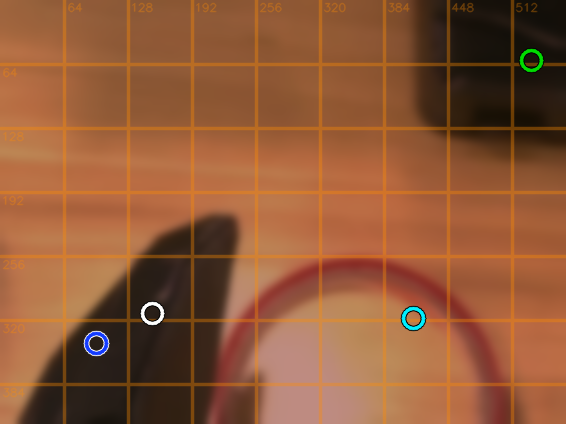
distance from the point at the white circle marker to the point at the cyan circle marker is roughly 147 millimetres
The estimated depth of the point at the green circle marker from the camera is 235 millimetres.
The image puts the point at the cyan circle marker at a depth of 227 millimetres.
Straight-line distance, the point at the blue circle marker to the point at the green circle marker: 195 millimetres.
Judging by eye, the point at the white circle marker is 94 millimetres from the camera.
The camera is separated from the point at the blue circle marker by 90 millimetres.
